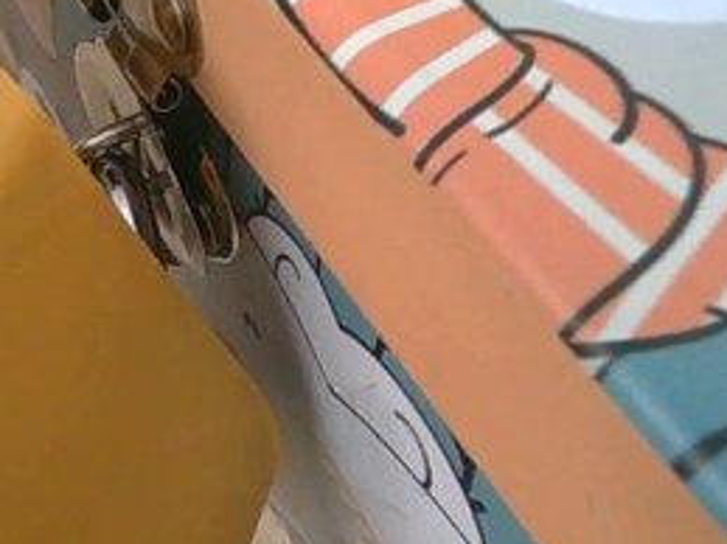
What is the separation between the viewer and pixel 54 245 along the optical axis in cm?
5.6

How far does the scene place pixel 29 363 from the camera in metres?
0.06

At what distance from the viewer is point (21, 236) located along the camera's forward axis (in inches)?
2.14

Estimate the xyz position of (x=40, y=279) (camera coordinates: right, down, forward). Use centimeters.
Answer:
(-1.7, 0.0, 5.6)

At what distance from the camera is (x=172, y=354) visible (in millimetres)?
67

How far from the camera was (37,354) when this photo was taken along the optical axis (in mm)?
57

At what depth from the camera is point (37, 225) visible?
0.181ft

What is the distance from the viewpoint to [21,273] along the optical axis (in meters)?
0.06

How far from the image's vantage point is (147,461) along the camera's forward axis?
68 mm

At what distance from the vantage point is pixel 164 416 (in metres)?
0.07

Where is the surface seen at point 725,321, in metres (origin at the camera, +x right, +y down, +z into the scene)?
(0.016, 0.002, 0.052)
